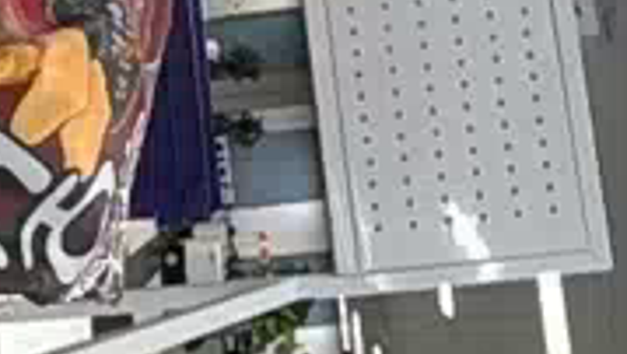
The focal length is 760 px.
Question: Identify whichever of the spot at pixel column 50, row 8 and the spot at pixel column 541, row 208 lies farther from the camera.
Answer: the spot at pixel column 541, row 208

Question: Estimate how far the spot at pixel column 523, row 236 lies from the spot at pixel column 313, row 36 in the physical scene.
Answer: about 20 cm

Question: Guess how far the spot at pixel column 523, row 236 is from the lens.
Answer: about 58 cm

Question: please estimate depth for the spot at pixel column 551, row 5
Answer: about 58 cm

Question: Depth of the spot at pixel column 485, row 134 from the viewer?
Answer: about 58 cm

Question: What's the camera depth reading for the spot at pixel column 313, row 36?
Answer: about 57 cm

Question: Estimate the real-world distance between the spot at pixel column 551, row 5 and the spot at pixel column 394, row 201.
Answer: about 18 cm

